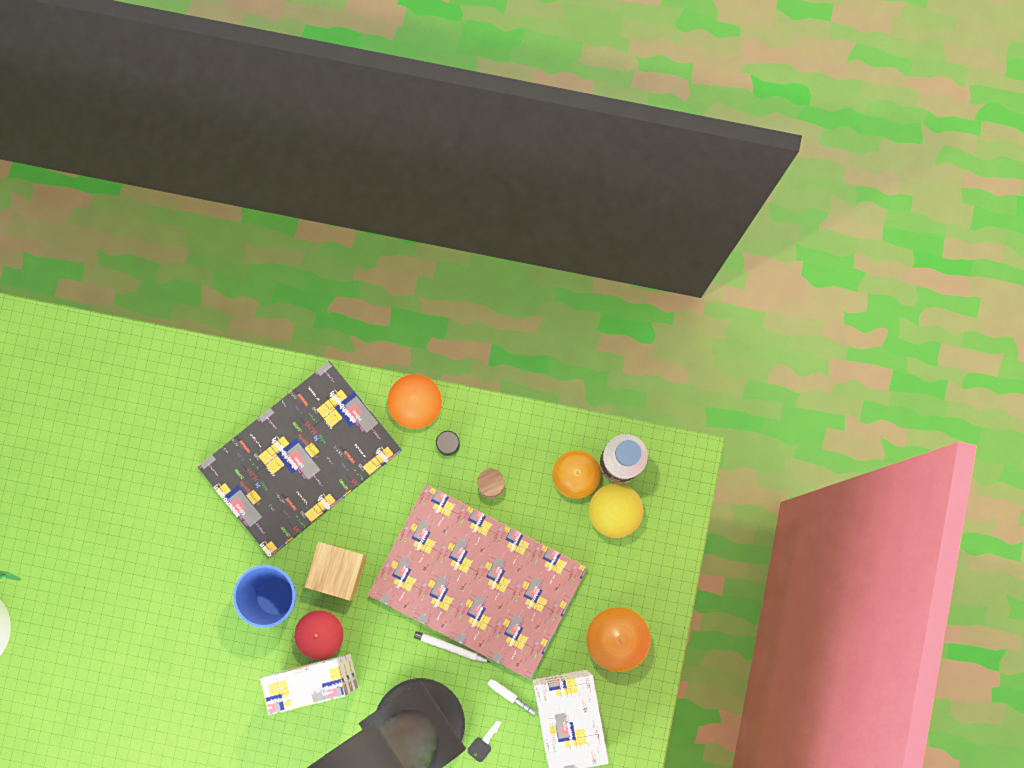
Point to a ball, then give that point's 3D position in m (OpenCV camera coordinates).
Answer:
(616, 510), at (0.126, 0.152, 2.152)

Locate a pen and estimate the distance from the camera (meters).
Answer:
(449,647), 2.189 meters

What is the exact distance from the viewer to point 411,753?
1.654 m

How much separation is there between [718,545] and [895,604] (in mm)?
1070

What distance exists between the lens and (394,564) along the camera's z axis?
219.0cm

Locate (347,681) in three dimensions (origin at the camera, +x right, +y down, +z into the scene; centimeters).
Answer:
(-19.1, 34.5, 207.0)

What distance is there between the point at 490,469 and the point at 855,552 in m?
0.537

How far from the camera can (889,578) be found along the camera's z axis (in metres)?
2.134

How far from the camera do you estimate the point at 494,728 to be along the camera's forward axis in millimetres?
2184

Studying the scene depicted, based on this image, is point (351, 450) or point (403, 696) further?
point (351, 450)

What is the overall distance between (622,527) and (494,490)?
0.161 metres

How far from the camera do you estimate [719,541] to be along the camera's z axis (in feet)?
10.305

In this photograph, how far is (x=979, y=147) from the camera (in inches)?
127.08

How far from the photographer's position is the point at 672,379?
3.174 meters

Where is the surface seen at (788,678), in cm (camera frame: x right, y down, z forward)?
(41.9, 44.6, 270.3)

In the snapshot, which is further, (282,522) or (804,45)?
(804,45)

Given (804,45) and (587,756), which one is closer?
(587,756)

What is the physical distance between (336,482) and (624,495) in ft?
1.170

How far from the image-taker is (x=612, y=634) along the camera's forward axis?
6.991 feet
